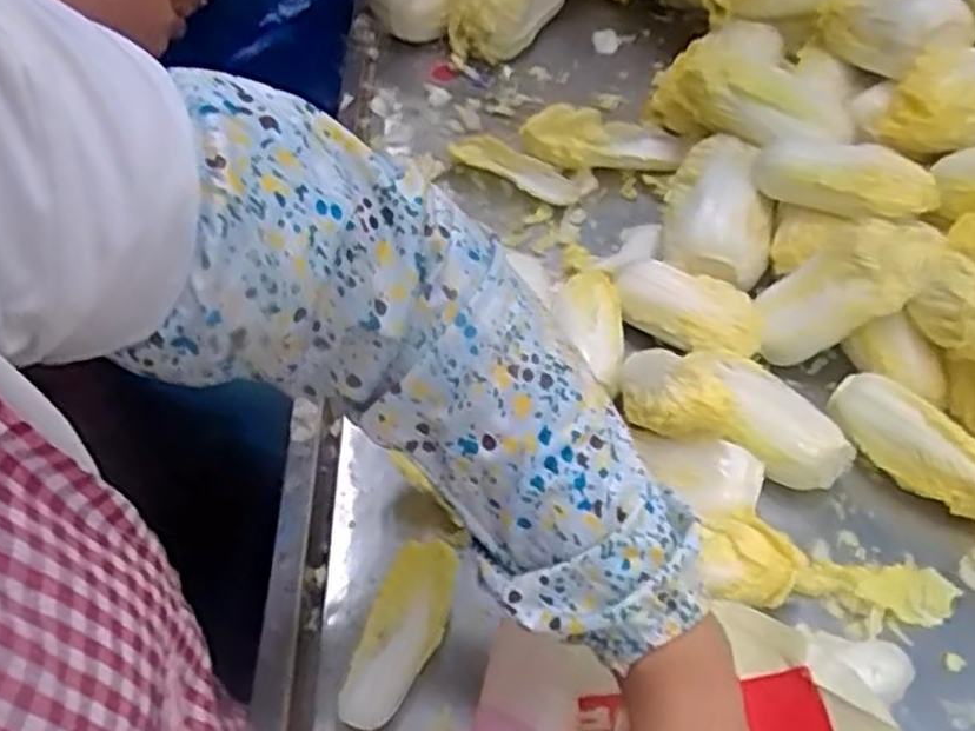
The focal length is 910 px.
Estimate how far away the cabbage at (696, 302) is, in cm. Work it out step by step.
Edges: (616, 286), (761, 333)
Actual size ≈ 10.5 cm
Size in the image = √((761 - 616)² + (333 - 286)²) = 152 px
Depth = focal length × actual size / size in the image = 910 × 10.5 / 152 = 62.9 cm
